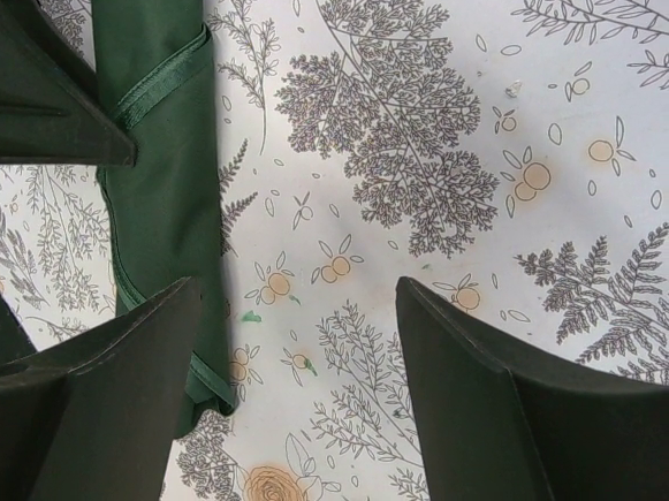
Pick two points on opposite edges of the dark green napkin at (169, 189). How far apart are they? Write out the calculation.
True span ≈ 6.2 cm
Opposite edges: (104, 194), (217, 187)
Span in pixels = √((217 − 104)² + (194 − 187)²) = 113 px
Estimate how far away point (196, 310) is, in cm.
14.5
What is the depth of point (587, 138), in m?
0.176
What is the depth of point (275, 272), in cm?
24.0
